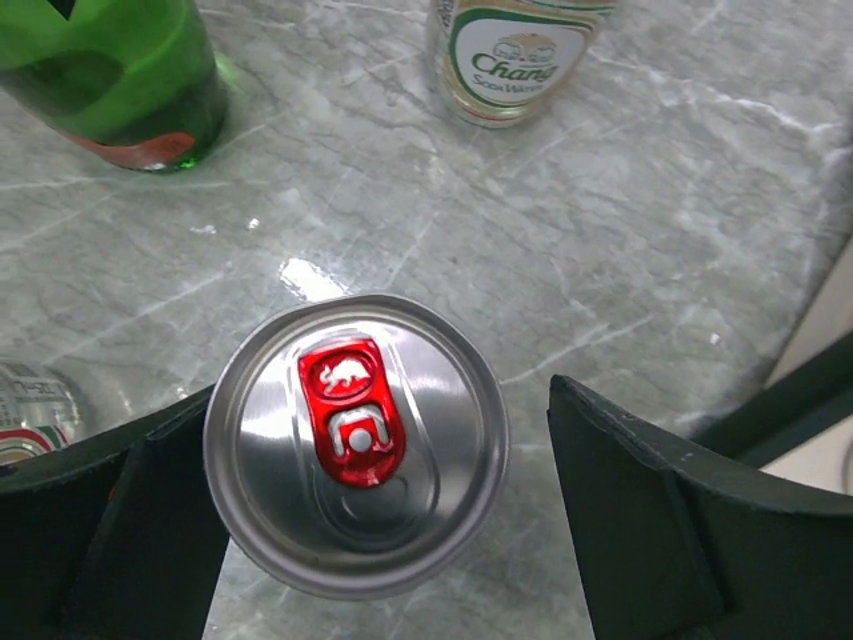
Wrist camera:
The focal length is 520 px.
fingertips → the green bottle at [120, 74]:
12.8 centimeters.
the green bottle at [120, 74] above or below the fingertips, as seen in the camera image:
Above.
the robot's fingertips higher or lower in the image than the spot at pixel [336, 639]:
Higher.
